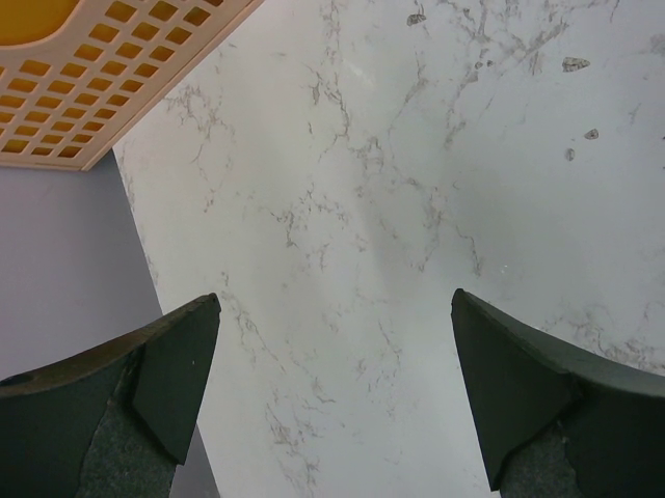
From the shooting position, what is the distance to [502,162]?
0.206m

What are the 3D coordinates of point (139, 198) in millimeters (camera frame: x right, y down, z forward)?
(-177, -46, 361)

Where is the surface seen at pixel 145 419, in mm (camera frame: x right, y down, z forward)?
(-44, 38, 92)

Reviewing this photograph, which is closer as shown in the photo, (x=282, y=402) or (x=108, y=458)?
(x=108, y=458)

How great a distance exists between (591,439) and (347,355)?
0.676ft

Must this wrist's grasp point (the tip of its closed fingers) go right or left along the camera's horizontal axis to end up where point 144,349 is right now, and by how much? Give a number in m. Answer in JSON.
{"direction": "left", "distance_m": 0.042}

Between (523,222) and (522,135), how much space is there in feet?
0.142

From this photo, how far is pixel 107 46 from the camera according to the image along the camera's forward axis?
0.864 ft

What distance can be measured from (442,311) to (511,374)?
5.29 inches

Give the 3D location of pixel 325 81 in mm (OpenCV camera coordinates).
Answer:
(-8, -106, 253)

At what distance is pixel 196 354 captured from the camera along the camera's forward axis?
0.407 ft

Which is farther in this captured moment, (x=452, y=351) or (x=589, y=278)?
(x=452, y=351)

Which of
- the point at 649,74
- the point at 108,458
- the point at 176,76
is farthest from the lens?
the point at 176,76

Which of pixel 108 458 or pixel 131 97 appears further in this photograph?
pixel 131 97

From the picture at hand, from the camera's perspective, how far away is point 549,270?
0.657 ft

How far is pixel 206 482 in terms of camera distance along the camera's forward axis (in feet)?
1.282

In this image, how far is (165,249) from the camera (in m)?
0.350

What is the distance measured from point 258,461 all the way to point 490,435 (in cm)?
26.1

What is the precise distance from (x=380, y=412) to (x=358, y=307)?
0.068 meters

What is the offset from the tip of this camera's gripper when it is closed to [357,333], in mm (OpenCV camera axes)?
(14, 34, 111)

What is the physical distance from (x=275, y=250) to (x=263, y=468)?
0.573ft

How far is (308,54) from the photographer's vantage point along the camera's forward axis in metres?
0.258

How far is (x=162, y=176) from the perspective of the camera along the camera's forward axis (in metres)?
0.342

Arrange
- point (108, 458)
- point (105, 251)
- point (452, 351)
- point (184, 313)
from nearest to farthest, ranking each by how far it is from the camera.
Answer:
point (108, 458) < point (184, 313) < point (452, 351) < point (105, 251)

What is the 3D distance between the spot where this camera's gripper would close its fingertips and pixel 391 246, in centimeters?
10.1

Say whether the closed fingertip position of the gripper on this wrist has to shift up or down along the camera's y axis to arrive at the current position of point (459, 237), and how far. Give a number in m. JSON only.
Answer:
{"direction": "up", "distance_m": 0.026}

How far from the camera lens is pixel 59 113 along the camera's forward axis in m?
0.309
